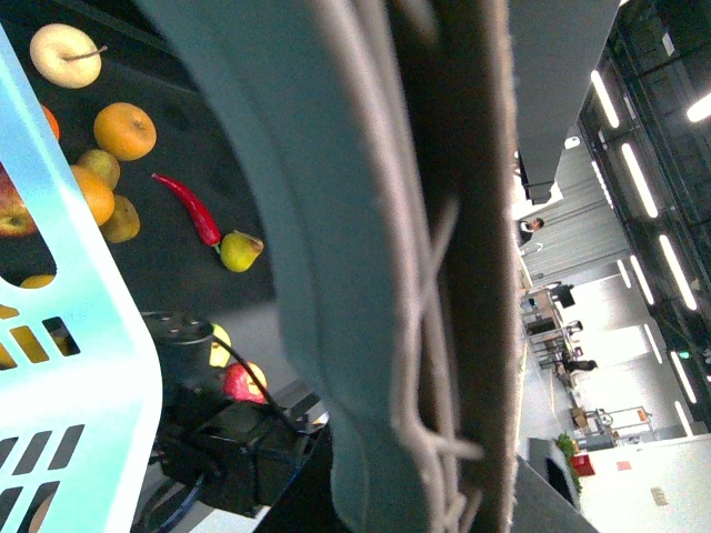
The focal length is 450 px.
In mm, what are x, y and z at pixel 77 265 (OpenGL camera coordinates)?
(-126, 3, -200)

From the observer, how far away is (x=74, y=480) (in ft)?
0.614

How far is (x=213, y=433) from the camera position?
0.310 meters

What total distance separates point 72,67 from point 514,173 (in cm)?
69.0

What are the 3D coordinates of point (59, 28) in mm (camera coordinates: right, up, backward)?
(-376, 311, -561)

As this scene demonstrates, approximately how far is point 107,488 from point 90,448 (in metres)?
0.027

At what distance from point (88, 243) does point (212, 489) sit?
0.214m

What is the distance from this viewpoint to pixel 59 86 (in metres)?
0.596

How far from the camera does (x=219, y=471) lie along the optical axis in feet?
1.017

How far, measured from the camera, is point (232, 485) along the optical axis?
313mm

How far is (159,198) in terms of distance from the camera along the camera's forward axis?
688 mm

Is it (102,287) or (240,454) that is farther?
(240,454)

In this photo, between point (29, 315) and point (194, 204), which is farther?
point (194, 204)

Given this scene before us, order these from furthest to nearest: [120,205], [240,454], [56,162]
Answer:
[120,205]
[240,454]
[56,162]

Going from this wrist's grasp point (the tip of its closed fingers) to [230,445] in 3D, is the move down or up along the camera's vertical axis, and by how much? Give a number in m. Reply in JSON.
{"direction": "down", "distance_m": 0.098}

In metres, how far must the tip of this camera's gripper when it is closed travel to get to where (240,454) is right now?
0.239

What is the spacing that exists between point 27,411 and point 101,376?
4.6 cm

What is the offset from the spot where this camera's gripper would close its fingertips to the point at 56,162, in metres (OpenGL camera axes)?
(-0.131, 0.066, -0.078)

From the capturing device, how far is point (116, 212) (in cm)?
55.9

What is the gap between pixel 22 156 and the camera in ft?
0.578

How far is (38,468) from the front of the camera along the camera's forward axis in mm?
201

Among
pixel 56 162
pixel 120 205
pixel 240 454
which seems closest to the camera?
pixel 56 162

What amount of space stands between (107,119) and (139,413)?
0.527 m

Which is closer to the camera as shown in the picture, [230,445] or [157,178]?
[230,445]

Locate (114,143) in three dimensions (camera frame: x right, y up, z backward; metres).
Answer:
(-0.327, 0.175, -0.601)

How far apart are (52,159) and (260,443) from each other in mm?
212
